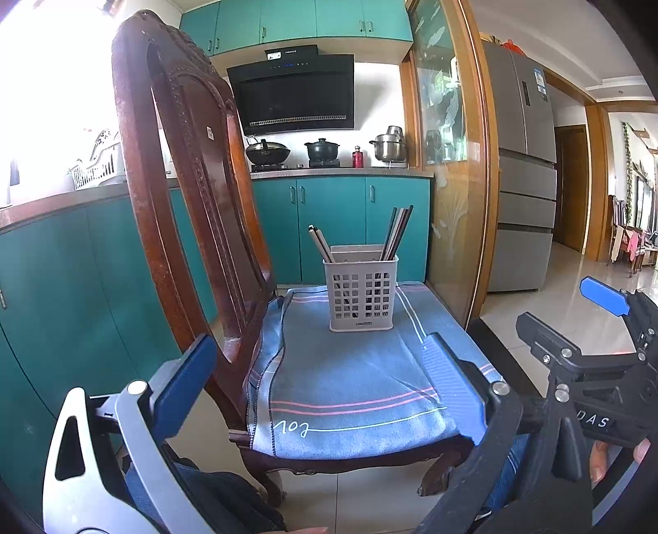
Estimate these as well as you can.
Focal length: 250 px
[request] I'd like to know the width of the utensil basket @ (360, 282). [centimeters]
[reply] 13.5 cm
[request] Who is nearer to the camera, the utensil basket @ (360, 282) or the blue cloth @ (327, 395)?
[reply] the blue cloth
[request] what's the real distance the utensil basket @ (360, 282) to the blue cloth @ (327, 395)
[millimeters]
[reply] 223 mm
